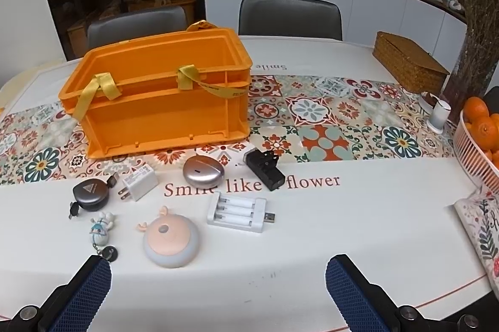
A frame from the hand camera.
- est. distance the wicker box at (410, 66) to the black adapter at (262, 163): 565 mm
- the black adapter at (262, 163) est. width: 42 mm
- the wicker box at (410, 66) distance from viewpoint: 521 mm
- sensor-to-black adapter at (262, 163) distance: 383 mm
